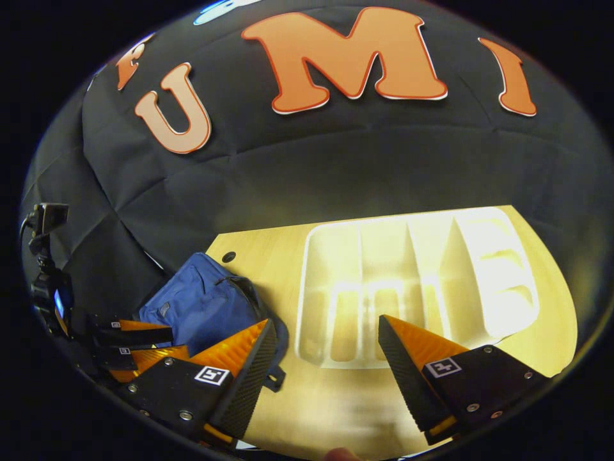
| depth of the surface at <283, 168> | 448 millimeters |
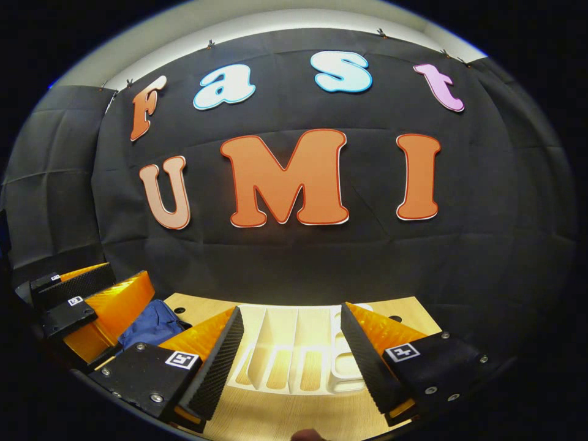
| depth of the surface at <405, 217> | 467 millimeters |
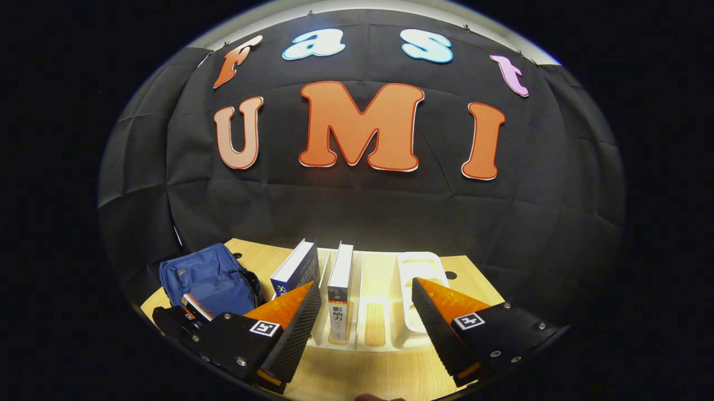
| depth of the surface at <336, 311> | 217 millimeters |
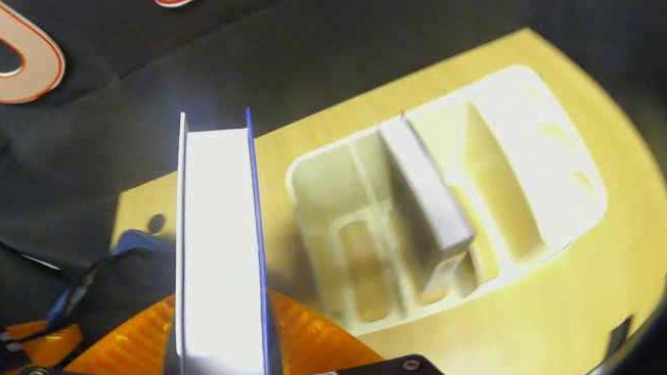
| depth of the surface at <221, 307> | 107 millimeters |
